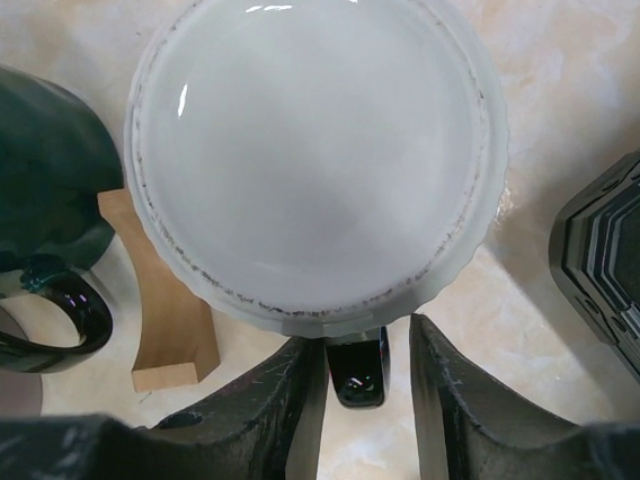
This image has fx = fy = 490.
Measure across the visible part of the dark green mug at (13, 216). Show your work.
Real size ~ 9.8 cm
Edge pixels: (13, 71), (13, 370)
Size in pixels = 370 - 71 = 299 px
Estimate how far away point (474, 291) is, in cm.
19.8
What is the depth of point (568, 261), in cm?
15.4
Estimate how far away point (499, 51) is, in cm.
19.0
